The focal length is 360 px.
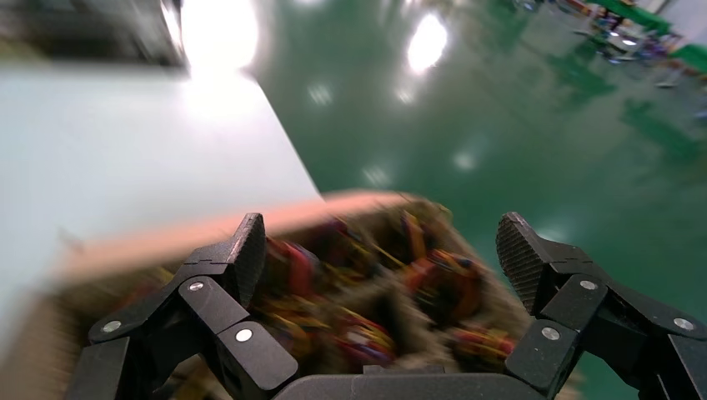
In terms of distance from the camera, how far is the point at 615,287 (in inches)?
3.87

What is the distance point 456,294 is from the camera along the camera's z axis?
406 millimetres

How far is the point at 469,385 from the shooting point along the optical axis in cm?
6.7

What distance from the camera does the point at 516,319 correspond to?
36.6cm

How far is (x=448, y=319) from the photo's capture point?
0.403 meters
